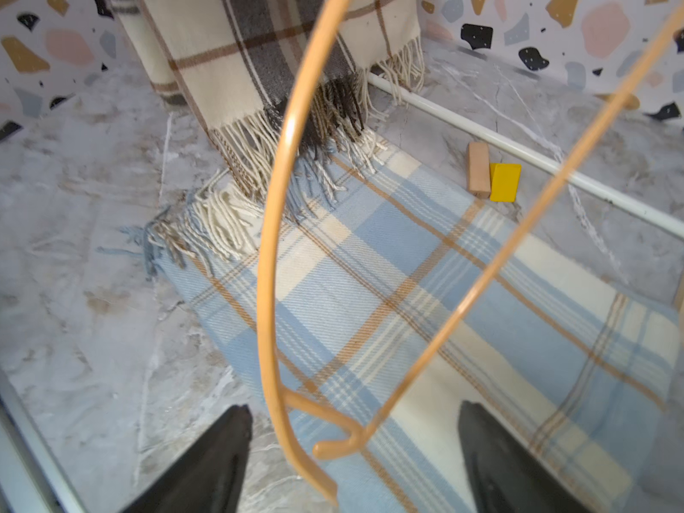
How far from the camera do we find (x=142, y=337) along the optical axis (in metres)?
0.318

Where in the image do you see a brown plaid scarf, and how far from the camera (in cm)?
(241, 66), 34.3 cm

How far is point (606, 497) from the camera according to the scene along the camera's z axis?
0.208 metres

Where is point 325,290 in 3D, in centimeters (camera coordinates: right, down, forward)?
(-1.7, 3.3, 30.1)

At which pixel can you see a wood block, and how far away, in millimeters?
(477, 169), 345 millimeters

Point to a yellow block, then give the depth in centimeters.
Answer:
[504, 182], 33.2 centimeters

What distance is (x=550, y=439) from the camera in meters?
0.226

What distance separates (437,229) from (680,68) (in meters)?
0.380

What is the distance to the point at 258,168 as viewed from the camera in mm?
350

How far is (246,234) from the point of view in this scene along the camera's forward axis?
334 mm

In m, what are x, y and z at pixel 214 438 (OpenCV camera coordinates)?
(-0.033, 0.045, 0.078)

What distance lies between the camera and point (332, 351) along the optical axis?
0.276 m

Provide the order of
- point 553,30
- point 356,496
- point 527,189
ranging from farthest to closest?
point 553,30
point 527,189
point 356,496

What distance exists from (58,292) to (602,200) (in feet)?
2.127

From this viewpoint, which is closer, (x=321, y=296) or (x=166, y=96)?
(x=321, y=296)

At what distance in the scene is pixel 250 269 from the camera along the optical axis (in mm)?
321

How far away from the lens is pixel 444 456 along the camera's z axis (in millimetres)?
229

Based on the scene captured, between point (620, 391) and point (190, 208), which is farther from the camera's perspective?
point (190, 208)

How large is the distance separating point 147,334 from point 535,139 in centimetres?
52.4

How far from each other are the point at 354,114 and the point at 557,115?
285mm
